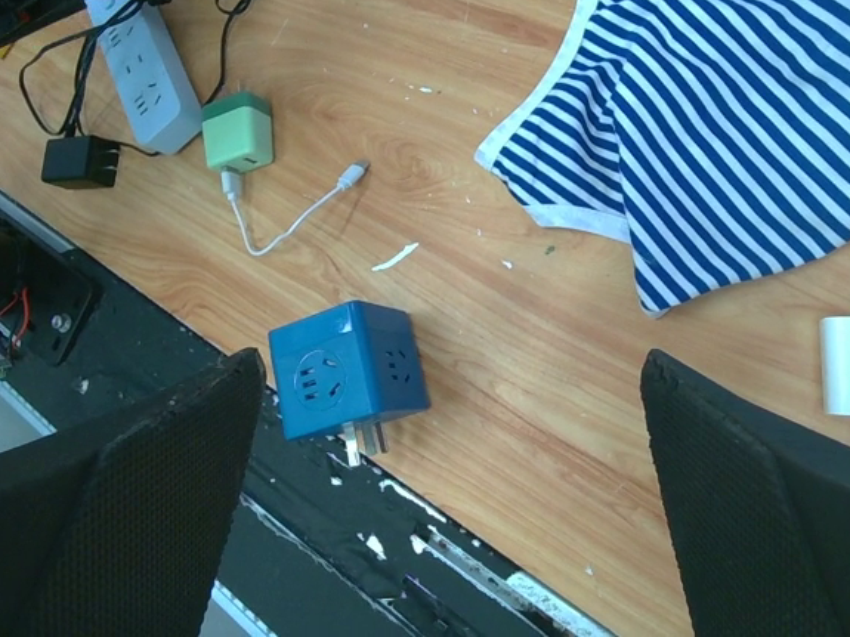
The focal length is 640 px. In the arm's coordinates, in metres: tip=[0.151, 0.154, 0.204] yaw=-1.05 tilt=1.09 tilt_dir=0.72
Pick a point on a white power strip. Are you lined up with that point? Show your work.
White power strip: pixel (139, 52)
Going straight down, the gripper lands at: (601, 384)
Offset right in the image ≈ -0.316 m
Offset up in the image ≈ 0.238 m
Image right, in the arm's axes = (cos(yaw), sin(yaw)) = (cos(-1.05), sin(-1.05)) = (0.498, -0.867)
Image up, in the arm's axes = (-sin(yaw), cos(yaw)) = (0.867, 0.498)
Move = offset right × image right + offset up × image up = -0.316 × (0.498, -0.867) + 0.238 × (0.867, 0.498) = (0.049, 0.392) m
New position = tip + move = (0.151, 0.154) + (0.049, 0.392) = (0.200, 0.546) m
Distance to move = √(0.049² + 0.392²) = 0.395 m
Lined up (within 0.02 m)? 0.395 ≥ 0.02, so no
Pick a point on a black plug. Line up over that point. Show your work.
Black plug: pixel (79, 163)
Going straight down, the gripper lands at: (601, 384)
Offset right in the image ≈ -0.375 m
Offset up in the image ≈ 0.164 m
Image right, in the arm's axes = (cos(yaw), sin(yaw)) = (cos(-1.05), sin(-1.05)) = (0.498, -0.867)
Image up, in the arm's axes = (-sin(yaw), cos(yaw)) = (0.867, 0.498)
Move = offset right × image right + offset up × image up = -0.375 × (0.498, -0.867) + 0.164 × (0.867, 0.498) = (-0.045, 0.407) m
New position = tip + move = (0.151, 0.154) + (-0.045, 0.407) = (0.106, 0.561) m
Distance to move = √((-0.045)² + 0.407²) = 0.409 m
Already lined up (within 0.02 m)? 0.409 ≥ 0.02, so no
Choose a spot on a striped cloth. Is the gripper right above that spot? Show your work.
Striped cloth: pixel (801, 68)
Going straight down, the gripper lands at: (601, 384)
Offset right in the image ≈ 0.104 m
Offset up in the image ≈ 0.142 m
Image right, in the arm's axes = (cos(yaw), sin(yaw)) = (cos(-1.05), sin(-1.05)) = (0.498, -0.867)
Image up, in the arm's axes = (-sin(yaw), cos(yaw)) = (0.867, 0.498)
Move = offset right × image right + offset up × image up = 0.104 × (0.498, -0.867) + 0.142 × (0.867, 0.498) = (0.175, -0.019) m
New position = tip + move = (0.151, 0.154) + (0.175, -0.019) = (0.326, 0.135) m
Distance to move = √(0.175² + (-0.019)²) = 0.176 m
Lined up (within 0.02 m)? 0.176 ≥ 0.02, so no
